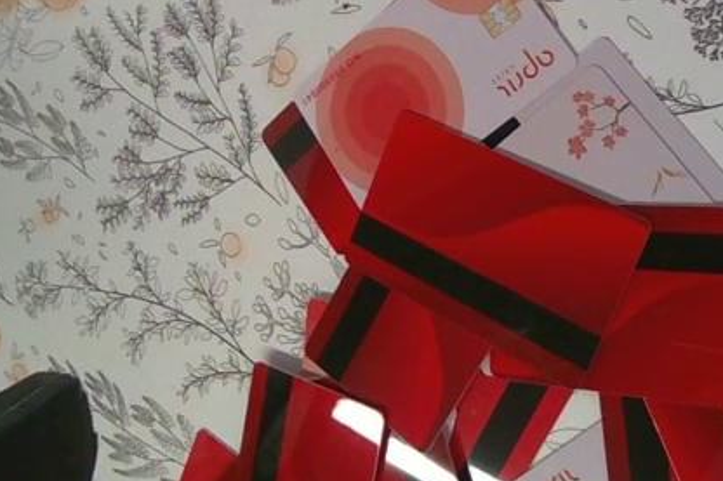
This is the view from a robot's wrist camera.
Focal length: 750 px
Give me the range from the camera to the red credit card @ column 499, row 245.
It's about 9 inches away.

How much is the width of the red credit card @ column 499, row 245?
Somewhere near 2 inches.

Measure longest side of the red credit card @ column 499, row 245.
Estimated 3 inches.

